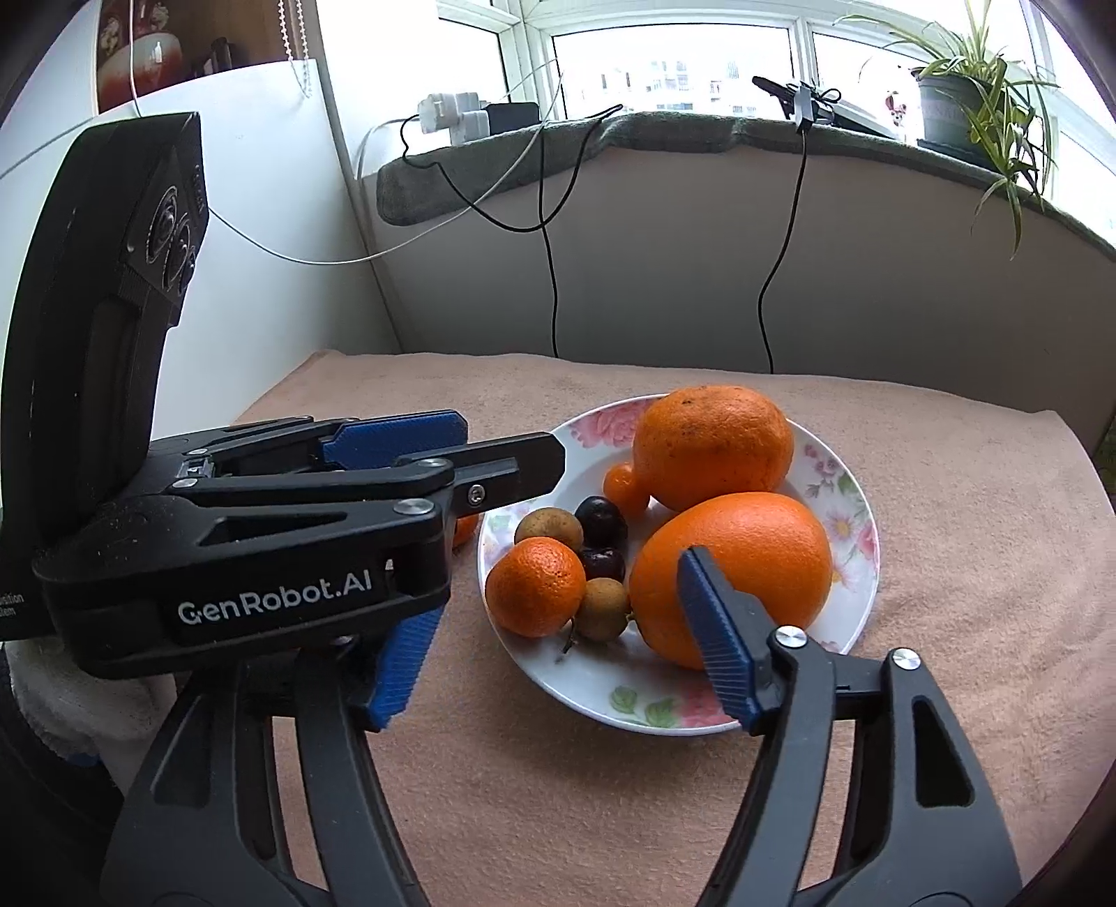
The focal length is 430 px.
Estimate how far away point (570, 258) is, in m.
0.426
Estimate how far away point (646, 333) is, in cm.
45.3
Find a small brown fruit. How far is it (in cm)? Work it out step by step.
Pixel: (556, 524)
Edge pixels: (520, 523), (582, 531)
Apparent size = √((582 - 520)² + (531 - 523)²) = 63 px
Physical size ≈ 2.6 cm
Depth = focal length · physical size / apparent size = 430 · 2.6 / 63 = 17.7 cm
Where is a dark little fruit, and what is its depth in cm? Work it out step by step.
Pixel: (602, 521)
Edge pixels: (592, 496), (610, 546)
Apparent size = √((610 - 592)² + (546 - 496)²) = 53 px
Physical size ≈ 2.4 cm
Depth = focal length · physical size / apparent size = 430 · 2.4 / 53 = 19.5 cm
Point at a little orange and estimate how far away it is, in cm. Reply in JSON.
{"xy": [536, 587], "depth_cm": 13.4}
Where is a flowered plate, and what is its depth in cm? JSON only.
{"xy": [621, 684], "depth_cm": 13.6}
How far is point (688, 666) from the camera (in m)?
0.130
